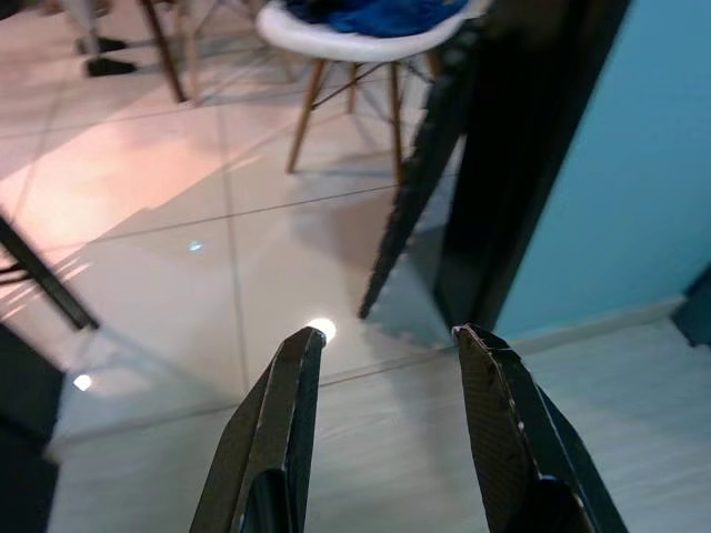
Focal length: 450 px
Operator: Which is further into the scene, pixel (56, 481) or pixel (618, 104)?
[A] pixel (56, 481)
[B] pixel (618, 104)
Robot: [A]
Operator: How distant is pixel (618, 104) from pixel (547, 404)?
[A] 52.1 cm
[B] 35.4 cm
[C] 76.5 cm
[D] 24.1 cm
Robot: [A]
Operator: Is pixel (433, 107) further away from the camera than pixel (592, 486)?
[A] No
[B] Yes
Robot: [B]
